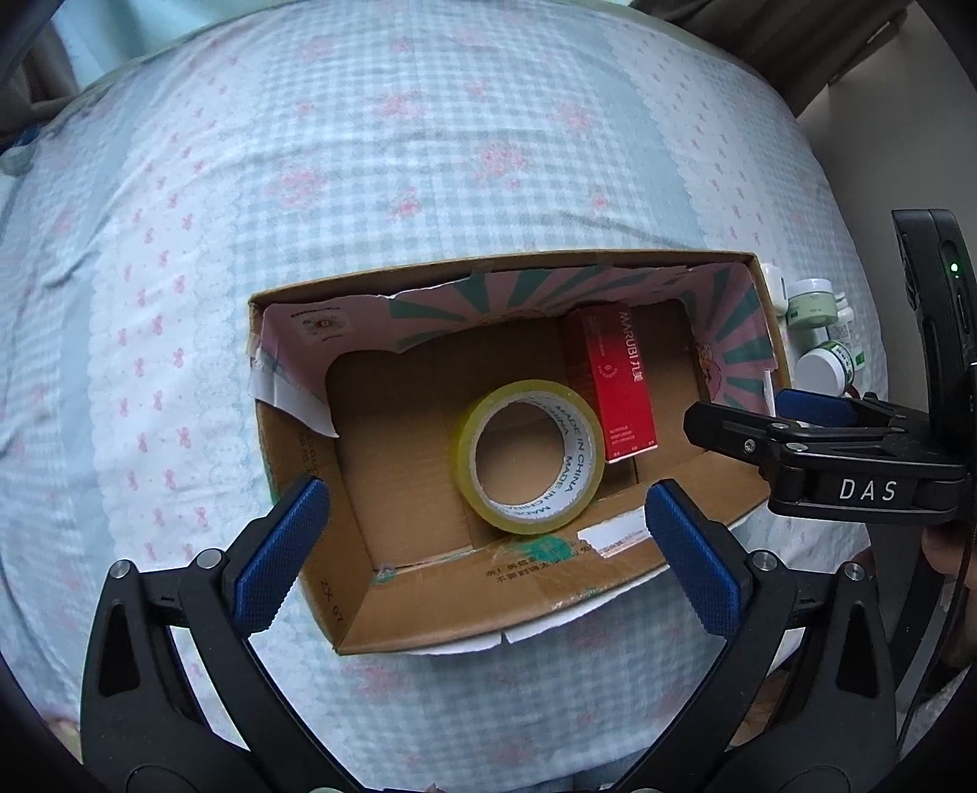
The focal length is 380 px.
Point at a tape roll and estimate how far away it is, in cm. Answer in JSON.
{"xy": [571, 491], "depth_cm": 23.6}
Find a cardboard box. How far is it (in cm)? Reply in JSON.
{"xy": [405, 568], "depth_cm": 22.3}
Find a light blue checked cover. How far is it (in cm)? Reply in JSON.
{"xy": [300, 141], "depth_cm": 25.4}
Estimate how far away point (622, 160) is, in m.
0.31
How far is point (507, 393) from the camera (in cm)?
22.4
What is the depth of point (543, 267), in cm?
18.3
